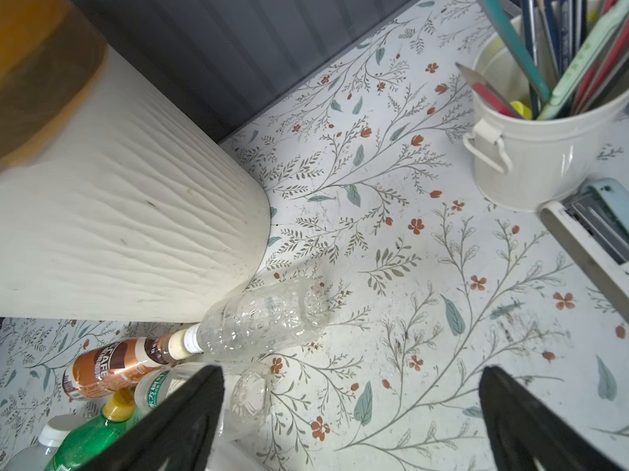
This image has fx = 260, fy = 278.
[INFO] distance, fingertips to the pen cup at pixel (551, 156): 18.1 cm.
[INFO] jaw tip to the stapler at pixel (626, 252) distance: 21.7 cm.
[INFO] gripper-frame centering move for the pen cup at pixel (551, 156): Right by 13.4 cm and up by 5.0 cm.
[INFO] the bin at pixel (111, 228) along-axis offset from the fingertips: 12.2 cm.
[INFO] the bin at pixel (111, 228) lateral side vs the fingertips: Left.
